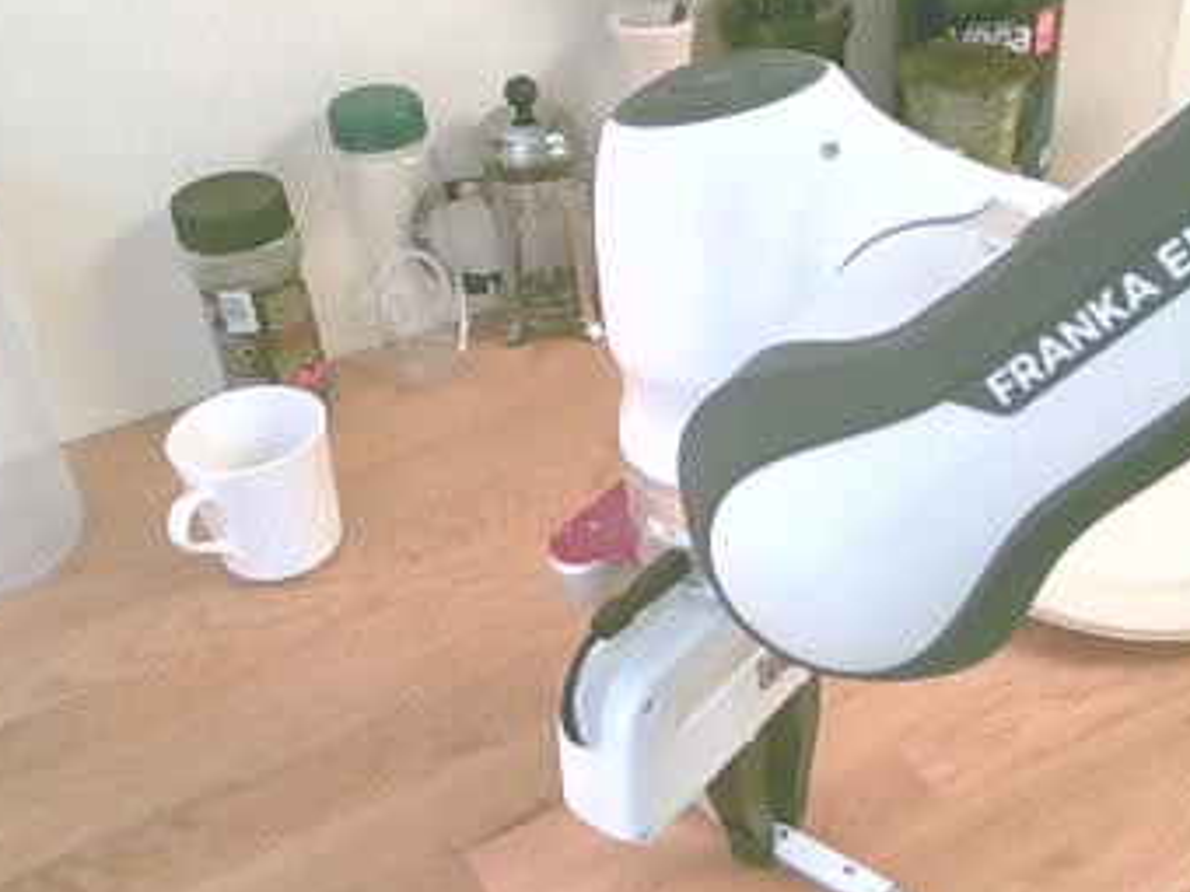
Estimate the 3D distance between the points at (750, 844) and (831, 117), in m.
0.33
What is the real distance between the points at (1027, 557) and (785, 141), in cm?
14.9
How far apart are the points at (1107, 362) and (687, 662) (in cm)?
22.7
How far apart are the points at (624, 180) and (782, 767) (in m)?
0.29
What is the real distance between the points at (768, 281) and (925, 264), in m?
0.06
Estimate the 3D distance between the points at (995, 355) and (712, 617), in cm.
21.1
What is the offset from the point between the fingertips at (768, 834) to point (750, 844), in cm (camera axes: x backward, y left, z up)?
2.2, 0.7, 0.1
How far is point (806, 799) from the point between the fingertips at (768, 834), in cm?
2.4
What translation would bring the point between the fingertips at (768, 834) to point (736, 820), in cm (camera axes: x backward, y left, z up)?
3.0, 1.3, 1.4
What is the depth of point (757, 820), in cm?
57.6
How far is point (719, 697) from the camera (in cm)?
50.2
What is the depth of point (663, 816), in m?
0.49
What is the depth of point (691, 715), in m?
0.49
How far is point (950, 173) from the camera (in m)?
0.41
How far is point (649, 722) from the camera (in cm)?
46.5
